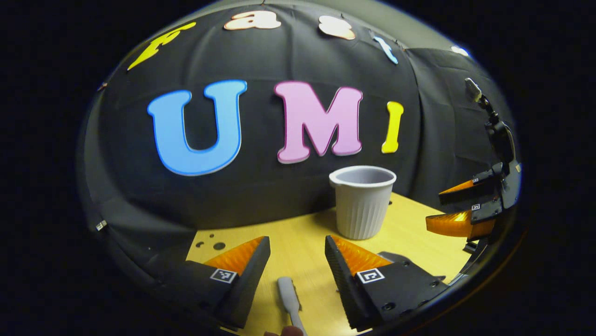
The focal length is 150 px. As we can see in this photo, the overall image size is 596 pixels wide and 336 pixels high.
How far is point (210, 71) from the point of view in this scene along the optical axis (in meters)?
0.281

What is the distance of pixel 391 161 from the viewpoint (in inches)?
25.21

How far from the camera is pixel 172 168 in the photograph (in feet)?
1.094

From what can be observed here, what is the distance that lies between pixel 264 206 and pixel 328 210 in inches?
12.80

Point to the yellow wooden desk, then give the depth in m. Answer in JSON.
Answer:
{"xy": [307, 242], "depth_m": 0.475}

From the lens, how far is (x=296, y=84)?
15.21 inches

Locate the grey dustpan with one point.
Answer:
(396, 257)

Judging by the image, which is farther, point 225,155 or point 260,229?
point 260,229

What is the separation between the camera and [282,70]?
0.355 metres

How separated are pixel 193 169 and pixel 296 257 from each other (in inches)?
17.56

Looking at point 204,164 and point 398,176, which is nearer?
point 204,164

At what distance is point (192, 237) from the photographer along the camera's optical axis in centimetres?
45.9

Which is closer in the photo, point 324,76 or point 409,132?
point 324,76

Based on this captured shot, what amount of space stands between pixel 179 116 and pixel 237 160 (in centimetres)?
23.6

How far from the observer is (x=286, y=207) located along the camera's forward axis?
52.6 cm

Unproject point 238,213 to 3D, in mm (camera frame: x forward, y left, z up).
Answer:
(471, 207, -165)

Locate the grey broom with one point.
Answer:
[288,295]

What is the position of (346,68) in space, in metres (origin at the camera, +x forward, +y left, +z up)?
(0.417, -0.185, 0.440)

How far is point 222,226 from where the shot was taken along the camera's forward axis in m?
0.471

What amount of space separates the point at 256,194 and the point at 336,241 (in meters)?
0.382

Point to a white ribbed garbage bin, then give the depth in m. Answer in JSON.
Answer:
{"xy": [362, 201], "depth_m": 0.384}
